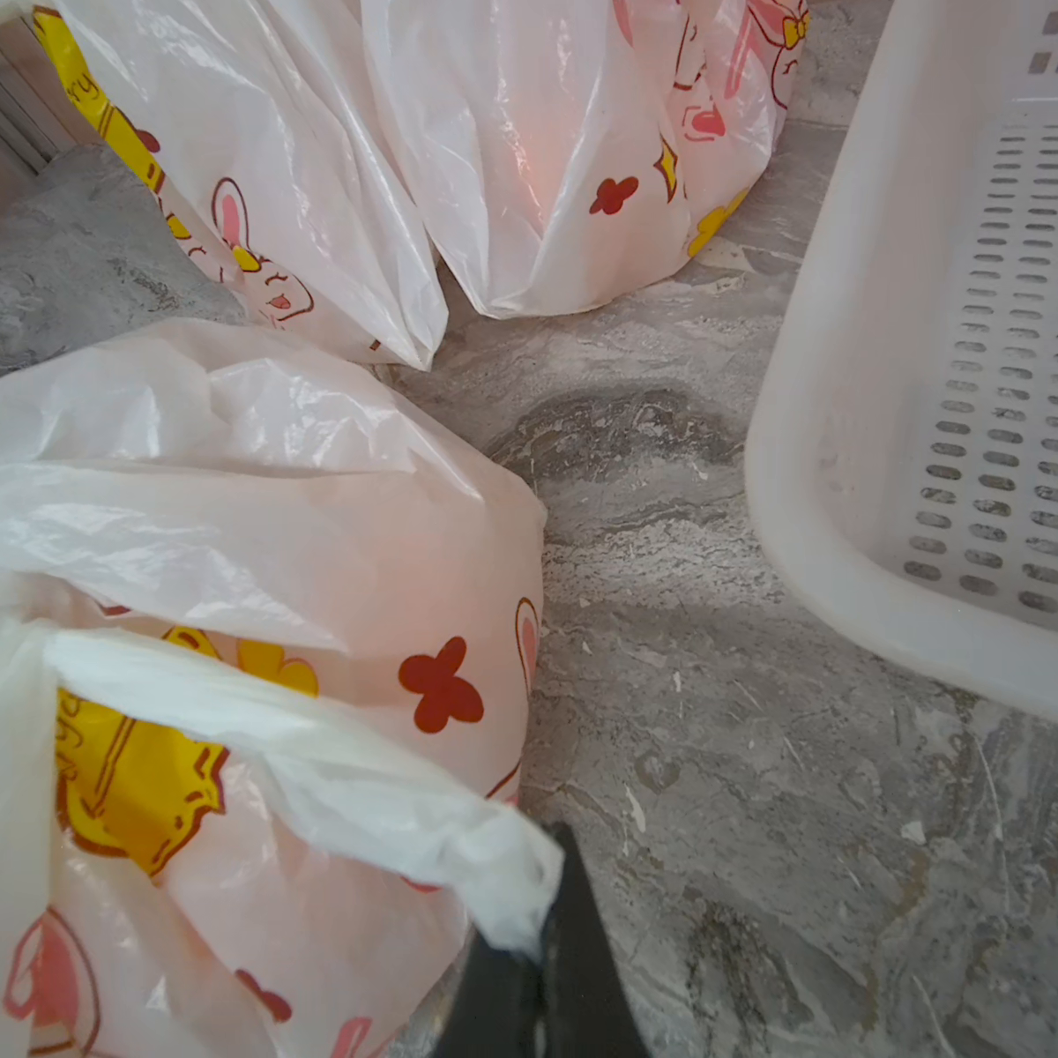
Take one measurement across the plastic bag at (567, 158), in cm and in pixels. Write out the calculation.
Real span ≈ 16.3 cm
Edges: (396, 158), (768, 158)
Apparent span = 768 − 396 = 372 px
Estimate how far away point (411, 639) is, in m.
0.16
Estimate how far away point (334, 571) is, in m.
0.15
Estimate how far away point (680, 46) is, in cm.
23.1
